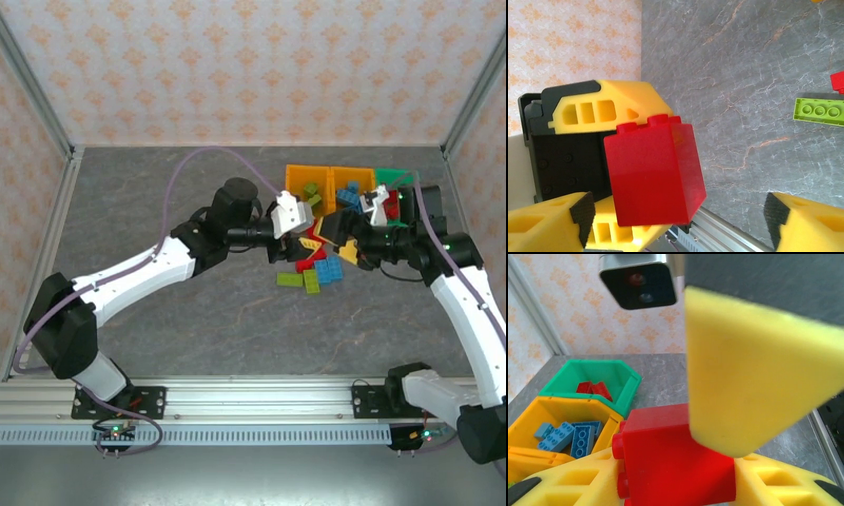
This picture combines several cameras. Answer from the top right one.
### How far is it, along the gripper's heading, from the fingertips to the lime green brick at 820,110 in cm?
18.5cm

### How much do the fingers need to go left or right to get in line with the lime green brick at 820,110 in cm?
right 19.0cm

